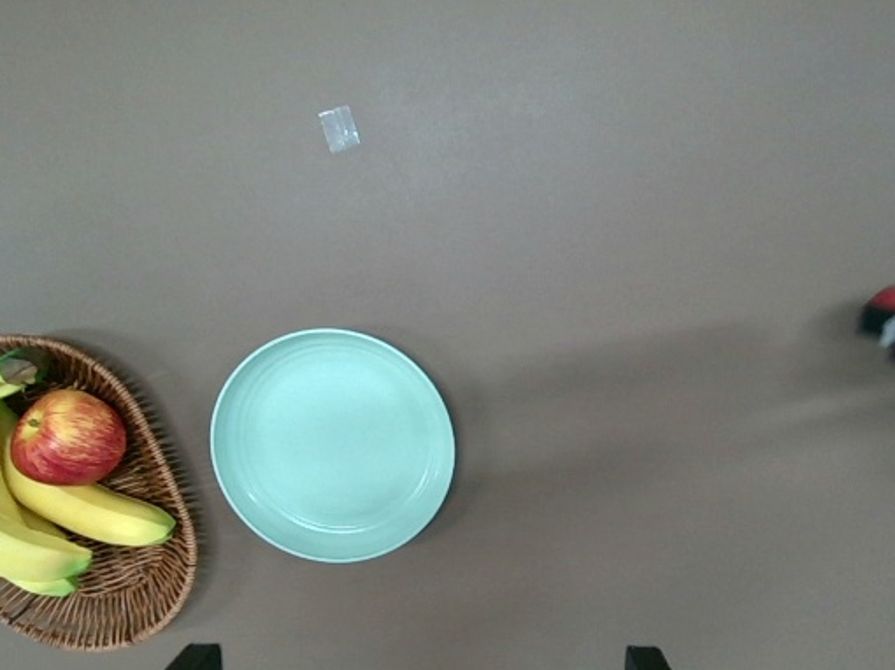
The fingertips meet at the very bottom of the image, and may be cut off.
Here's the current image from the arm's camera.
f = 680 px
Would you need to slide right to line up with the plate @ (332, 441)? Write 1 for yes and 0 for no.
0
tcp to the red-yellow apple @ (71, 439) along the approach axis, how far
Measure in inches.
13.4
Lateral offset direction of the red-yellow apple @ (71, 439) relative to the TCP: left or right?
left
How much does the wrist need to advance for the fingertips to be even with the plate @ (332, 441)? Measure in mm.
405
